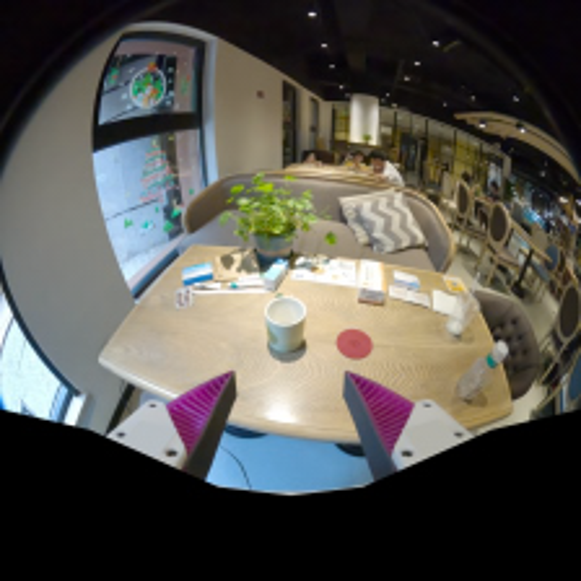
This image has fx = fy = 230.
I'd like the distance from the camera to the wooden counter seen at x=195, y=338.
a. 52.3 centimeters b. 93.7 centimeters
a
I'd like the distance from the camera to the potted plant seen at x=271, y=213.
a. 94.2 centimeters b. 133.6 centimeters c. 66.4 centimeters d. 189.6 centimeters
c
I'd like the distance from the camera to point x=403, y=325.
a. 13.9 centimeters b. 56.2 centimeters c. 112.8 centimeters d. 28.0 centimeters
b
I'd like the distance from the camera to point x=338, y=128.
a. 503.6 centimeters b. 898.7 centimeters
a
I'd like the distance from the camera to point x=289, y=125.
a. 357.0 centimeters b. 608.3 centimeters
a
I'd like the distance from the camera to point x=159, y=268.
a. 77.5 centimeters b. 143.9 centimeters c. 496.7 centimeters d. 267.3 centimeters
b
